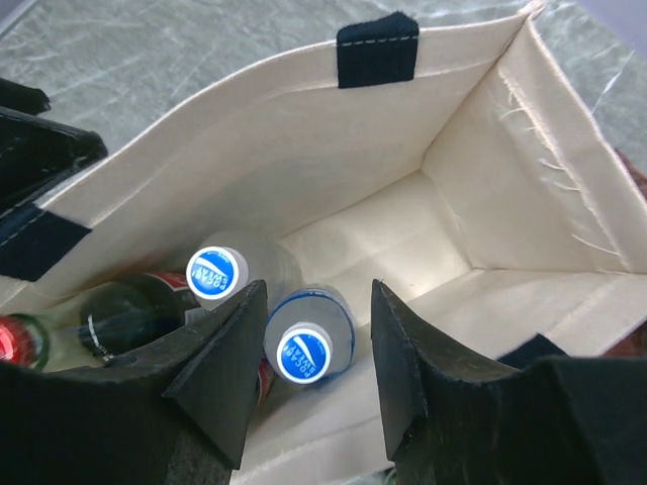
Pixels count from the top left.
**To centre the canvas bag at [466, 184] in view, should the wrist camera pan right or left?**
right

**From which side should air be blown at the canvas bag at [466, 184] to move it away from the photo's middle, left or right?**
left

